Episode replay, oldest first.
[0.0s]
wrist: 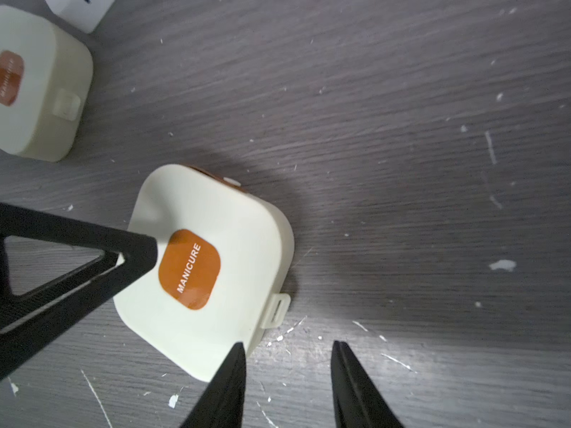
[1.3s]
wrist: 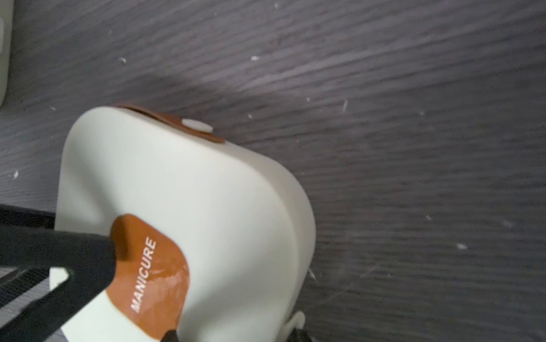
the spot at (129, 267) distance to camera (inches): 3.7
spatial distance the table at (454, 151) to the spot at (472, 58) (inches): 0.9
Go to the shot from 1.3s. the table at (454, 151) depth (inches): 3.3
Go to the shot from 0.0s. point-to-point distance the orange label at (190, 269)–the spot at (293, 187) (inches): 3.0
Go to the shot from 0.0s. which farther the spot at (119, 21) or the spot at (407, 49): spot at (119, 21)
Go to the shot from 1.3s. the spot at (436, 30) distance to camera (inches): 3.3
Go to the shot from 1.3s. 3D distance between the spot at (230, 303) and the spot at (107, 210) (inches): 2.3
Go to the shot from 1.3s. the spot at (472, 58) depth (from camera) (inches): 3.2
